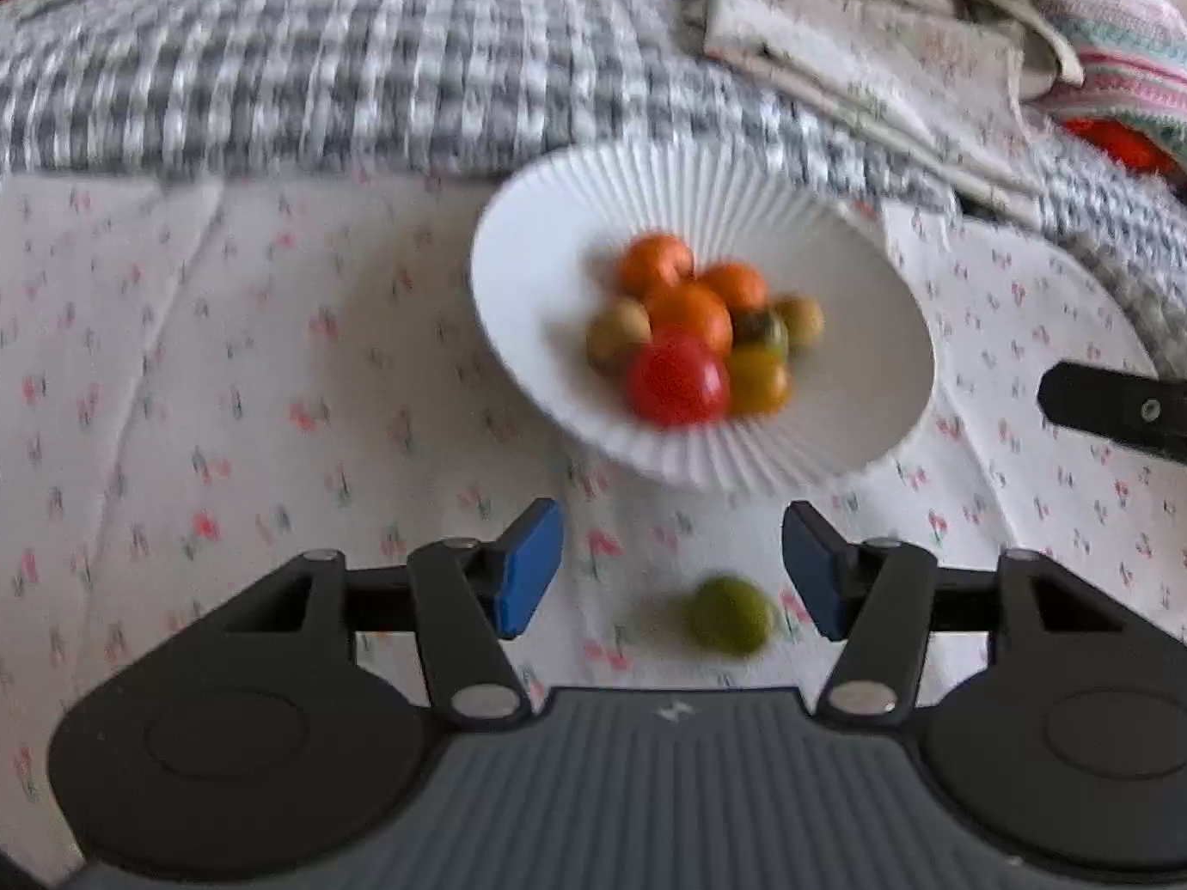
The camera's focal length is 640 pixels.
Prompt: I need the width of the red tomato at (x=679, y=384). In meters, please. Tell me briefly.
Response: The red tomato at (x=679, y=384) measures 0.036 m across.

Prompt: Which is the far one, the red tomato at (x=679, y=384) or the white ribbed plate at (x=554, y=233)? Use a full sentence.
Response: Of the red tomato at (x=679, y=384) and the white ribbed plate at (x=554, y=233), the one sitting further away is the white ribbed plate.

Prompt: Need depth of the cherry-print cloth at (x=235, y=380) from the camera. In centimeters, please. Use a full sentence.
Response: The z-distance from the camera to the cherry-print cloth at (x=235, y=380) is 22.2 cm.

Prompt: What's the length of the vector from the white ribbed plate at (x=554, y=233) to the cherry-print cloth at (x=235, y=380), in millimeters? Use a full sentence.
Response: The vector from the white ribbed plate at (x=554, y=233) to the cherry-print cloth at (x=235, y=380) has a length of 158 mm.

